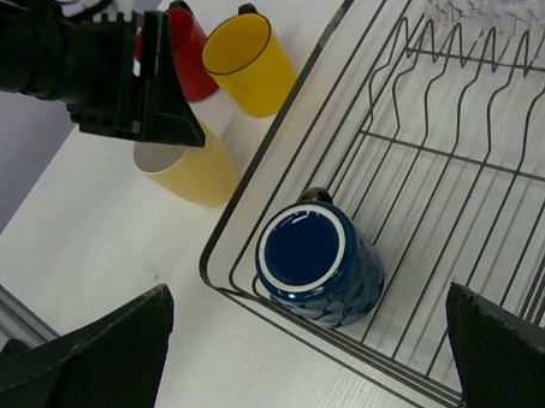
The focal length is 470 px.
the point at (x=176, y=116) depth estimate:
41 cm
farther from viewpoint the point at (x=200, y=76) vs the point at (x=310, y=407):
the point at (x=200, y=76)
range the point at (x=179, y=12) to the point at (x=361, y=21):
22 cm
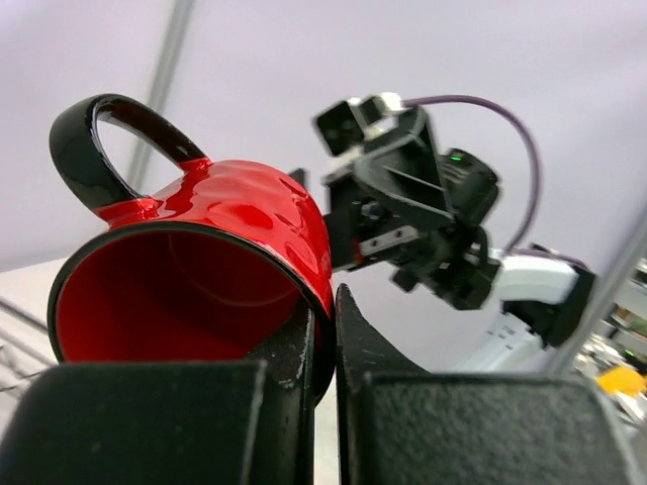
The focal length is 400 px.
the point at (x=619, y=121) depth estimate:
71 cm
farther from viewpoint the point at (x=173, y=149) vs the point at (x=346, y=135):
the point at (x=346, y=135)
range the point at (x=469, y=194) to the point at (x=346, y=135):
12 cm
